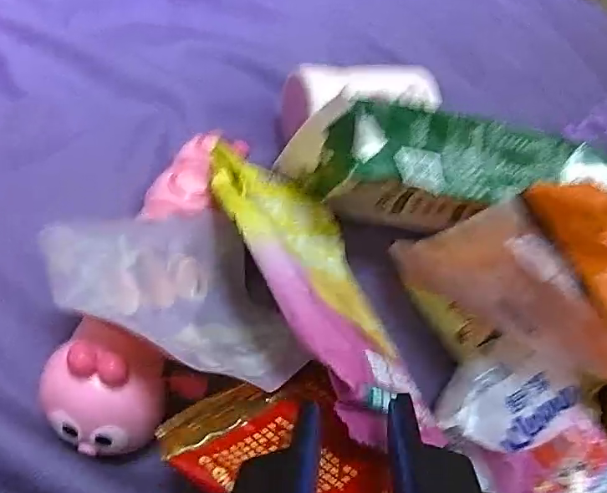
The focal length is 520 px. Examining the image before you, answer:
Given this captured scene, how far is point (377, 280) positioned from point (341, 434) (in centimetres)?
9.2

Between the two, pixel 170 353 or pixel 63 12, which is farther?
pixel 63 12

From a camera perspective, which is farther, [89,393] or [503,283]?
[503,283]

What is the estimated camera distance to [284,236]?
15.3 centimetres

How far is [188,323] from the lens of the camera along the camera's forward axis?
13.3cm

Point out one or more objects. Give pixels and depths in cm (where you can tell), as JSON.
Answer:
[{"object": "green carton", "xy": [439, 160], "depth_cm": 17.9}, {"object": "clear plastic bag", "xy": [163, 286]}, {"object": "pink toy", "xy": [96, 386], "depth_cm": 12.1}, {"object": "purple blanket", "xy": [63, 77], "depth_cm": 22.5}]

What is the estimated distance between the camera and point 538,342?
14.1 cm

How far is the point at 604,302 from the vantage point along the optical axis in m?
0.12

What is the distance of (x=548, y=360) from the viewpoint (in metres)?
0.14

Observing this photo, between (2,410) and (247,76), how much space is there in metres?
0.20

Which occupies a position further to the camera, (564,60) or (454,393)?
(564,60)

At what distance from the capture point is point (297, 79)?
0.23 m

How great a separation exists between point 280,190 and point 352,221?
0.165ft

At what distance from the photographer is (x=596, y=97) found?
412 millimetres

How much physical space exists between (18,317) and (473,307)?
0.498 ft

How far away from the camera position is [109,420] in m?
0.12

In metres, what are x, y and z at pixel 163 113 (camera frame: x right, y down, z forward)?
(-0.066, -0.063, 0.230)

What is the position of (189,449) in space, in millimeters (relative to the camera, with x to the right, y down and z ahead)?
(-28, 47, 113)
